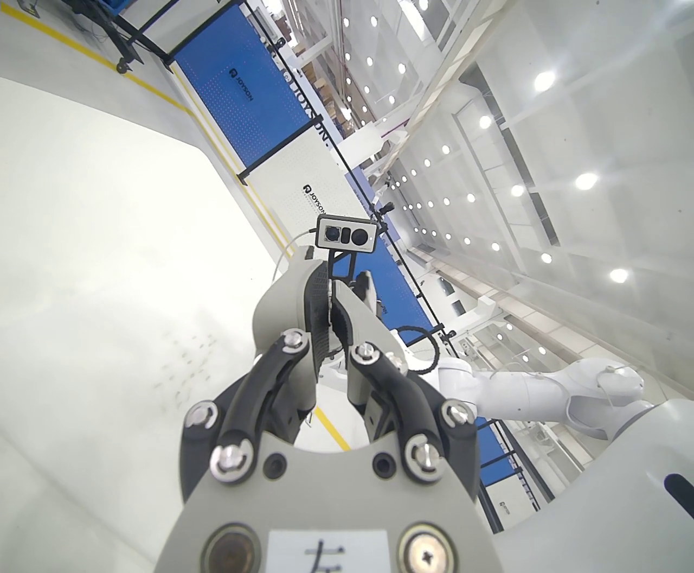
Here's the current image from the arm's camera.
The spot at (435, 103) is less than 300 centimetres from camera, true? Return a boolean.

False

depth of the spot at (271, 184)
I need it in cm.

It's about 289.9 centimetres away.

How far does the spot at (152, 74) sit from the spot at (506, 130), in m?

~4.809 metres

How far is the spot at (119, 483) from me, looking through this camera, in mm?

About 176 millimetres from the camera.

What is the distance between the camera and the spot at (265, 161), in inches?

Approximately 111.7 inches.

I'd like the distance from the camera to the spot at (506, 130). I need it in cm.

It's roughly 400.2 centimetres from the lens.

